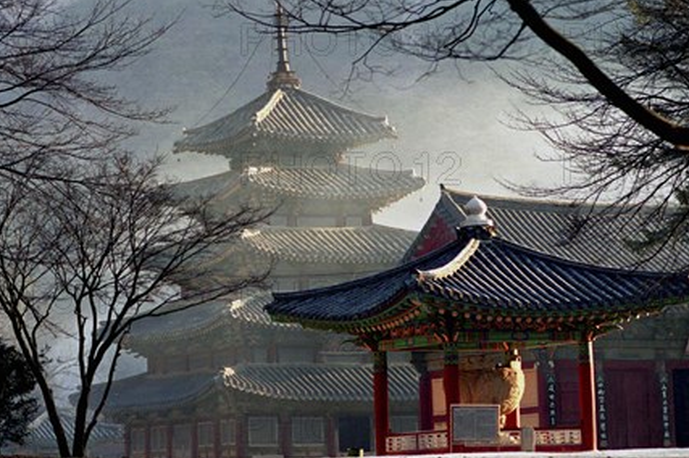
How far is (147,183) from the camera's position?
3096 cm

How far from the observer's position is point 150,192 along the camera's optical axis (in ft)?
90.6

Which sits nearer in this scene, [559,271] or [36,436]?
[559,271]

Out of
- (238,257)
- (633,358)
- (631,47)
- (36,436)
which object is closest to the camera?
(631,47)

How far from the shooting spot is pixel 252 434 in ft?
163

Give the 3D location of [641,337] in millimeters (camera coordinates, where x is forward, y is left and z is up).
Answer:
(41028, -7999, -2937)

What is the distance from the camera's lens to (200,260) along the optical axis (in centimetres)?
5134

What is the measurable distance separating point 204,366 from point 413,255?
14.2 metres

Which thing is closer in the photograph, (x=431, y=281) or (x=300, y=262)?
(x=431, y=281)

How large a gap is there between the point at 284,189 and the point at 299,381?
8869 millimetres

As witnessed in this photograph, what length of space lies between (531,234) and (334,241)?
46.7 feet

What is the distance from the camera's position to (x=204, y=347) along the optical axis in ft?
177

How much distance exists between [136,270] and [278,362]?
26586 mm

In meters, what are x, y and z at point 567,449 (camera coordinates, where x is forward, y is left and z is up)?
(26.46, -3.86, -3.82)

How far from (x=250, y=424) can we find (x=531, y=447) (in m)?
25.3

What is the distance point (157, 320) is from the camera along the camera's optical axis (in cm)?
5732

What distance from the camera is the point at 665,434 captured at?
40.8 meters

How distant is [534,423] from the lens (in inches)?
1211

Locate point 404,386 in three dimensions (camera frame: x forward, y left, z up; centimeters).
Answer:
(4980, -194, -512)

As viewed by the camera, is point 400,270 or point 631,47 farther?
point 400,270

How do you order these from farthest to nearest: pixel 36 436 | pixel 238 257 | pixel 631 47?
1. pixel 36 436
2. pixel 238 257
3. pixel 631 47

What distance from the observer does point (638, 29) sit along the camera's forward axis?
16.2 meters

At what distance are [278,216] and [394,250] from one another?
194 inches
